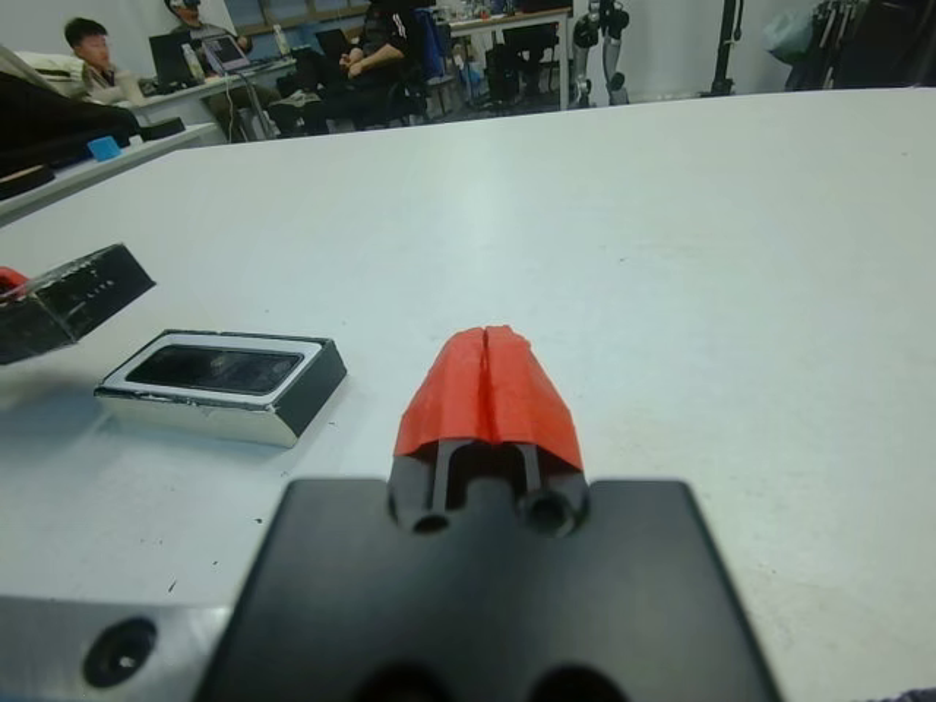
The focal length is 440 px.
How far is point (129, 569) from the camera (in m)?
0.147
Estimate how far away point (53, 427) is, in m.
0.215
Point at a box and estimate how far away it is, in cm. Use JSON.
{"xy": [189, 417], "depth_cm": 18.7}
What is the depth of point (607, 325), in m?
0.201
